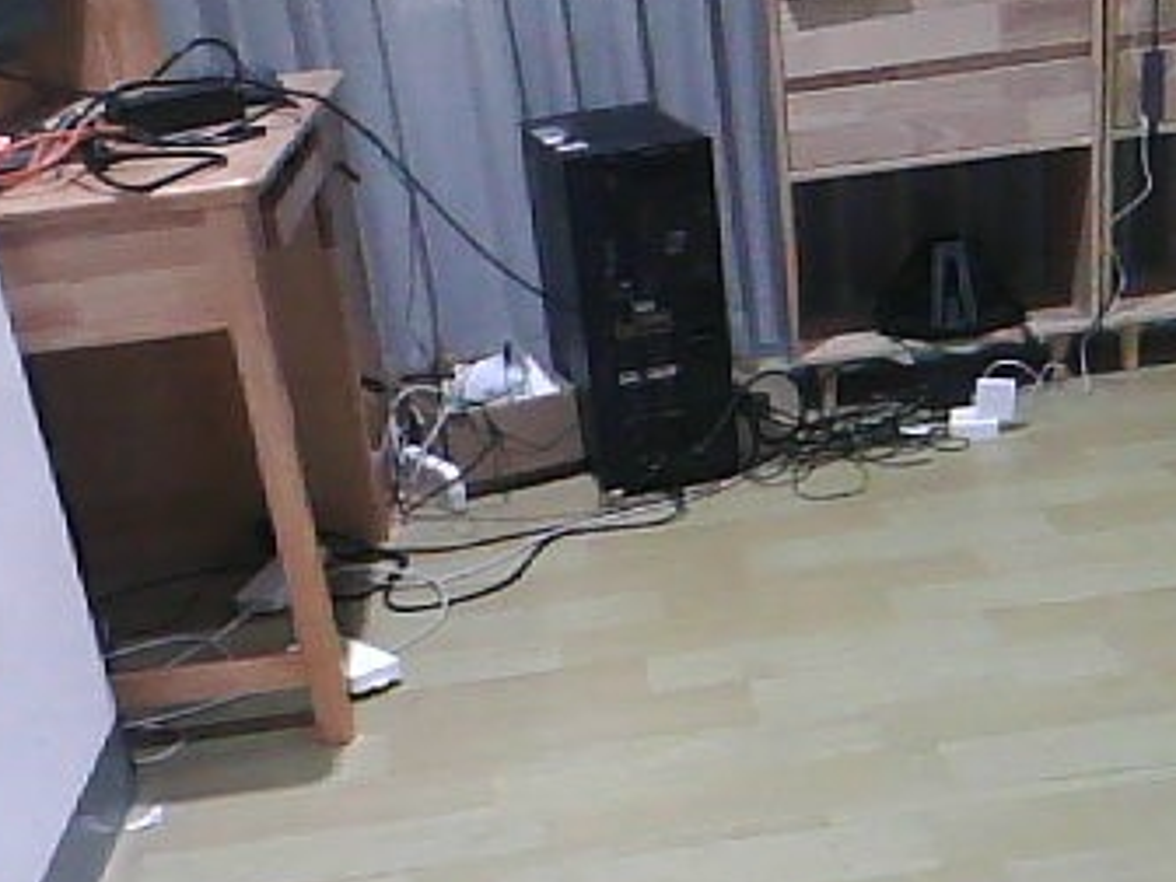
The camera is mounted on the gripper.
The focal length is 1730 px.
(1) need width of the black computer tower
(in feet) Digits only.
Solution: 0.8
(2) The grey curtain or the wooden desk: which one is nearer the camera?
Solution: wooden desk
(3) How long is the black computer tower physically? (in feet) Digits only.
Solution: 2.2
(4) How far is the grey curtain to the wooden desk? (in feet) Digits only.
Solution: 5.2
(5) Guess how far the black computer tower is from the lens. (in feet) Digits only.
Solution: 9.4
